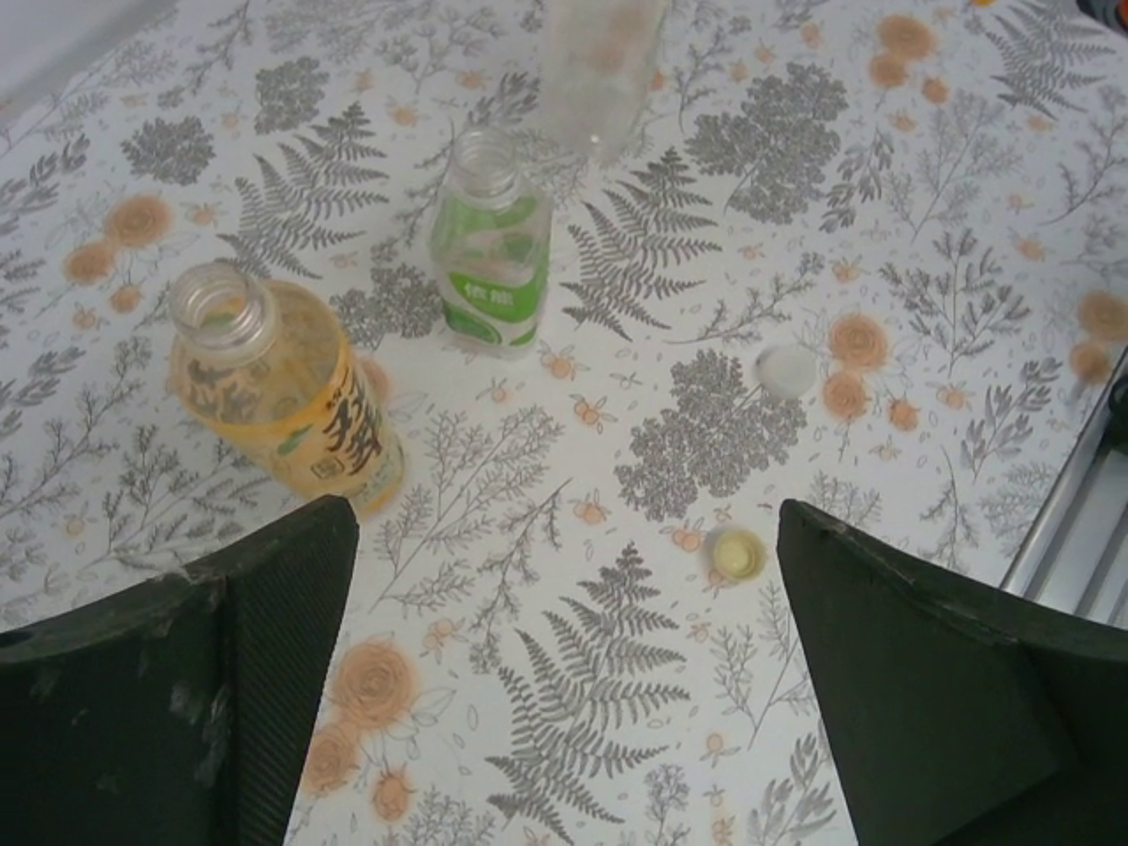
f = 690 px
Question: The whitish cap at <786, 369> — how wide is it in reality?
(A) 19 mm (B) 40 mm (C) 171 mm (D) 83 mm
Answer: (B)

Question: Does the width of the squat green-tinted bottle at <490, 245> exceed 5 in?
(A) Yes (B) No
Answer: (B)

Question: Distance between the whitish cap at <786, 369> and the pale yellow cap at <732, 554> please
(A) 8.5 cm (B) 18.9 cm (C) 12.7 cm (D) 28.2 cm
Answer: (C)

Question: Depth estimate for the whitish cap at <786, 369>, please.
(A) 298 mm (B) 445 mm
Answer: (B)

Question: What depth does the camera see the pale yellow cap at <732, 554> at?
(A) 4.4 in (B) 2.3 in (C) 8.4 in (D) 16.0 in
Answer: (D)

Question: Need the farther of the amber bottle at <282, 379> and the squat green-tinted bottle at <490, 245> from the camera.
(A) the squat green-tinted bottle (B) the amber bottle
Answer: (A)

